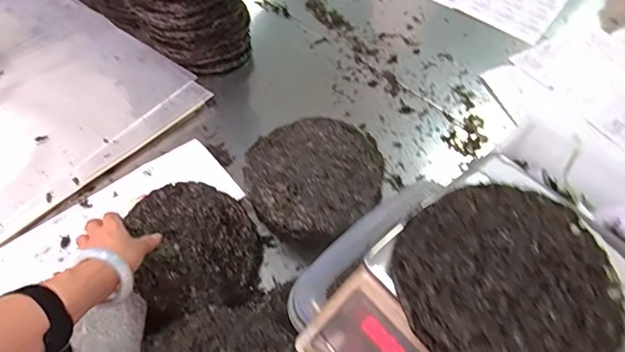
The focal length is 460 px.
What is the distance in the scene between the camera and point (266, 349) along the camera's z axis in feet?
1.73

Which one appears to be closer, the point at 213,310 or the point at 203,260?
the point at 213,310

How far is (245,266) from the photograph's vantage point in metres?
0.73

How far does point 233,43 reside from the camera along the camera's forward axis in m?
1.00

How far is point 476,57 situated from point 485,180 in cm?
65.7

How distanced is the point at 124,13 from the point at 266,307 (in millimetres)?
787

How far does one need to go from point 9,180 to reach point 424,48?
0.92 meters

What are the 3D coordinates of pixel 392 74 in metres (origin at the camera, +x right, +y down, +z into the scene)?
(0.184, -0.234, 1.051)

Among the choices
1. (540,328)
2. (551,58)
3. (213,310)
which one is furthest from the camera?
(551,58)

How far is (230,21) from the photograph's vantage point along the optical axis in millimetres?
969

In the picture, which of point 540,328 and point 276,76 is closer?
point 540,328

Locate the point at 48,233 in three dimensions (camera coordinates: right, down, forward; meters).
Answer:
(-0.421, 0.091, 0.732)

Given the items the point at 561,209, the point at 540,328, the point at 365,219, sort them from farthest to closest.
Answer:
the point at 365,219 > the point at 561,209 > the point at 540,328

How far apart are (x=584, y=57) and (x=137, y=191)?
1042mm

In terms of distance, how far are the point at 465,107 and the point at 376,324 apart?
65.4 centimetres

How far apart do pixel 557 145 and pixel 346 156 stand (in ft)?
1.32

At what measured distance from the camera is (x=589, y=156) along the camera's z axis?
90.2 cm

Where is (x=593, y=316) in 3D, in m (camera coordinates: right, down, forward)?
(0.255, 0.127, 0.412)

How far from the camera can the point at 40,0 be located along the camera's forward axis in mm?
1083

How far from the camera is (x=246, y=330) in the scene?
1.753 ft

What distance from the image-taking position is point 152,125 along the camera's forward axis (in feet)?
3.00

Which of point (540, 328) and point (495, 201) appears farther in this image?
point (495, 201)

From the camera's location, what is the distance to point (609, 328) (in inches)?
15.97
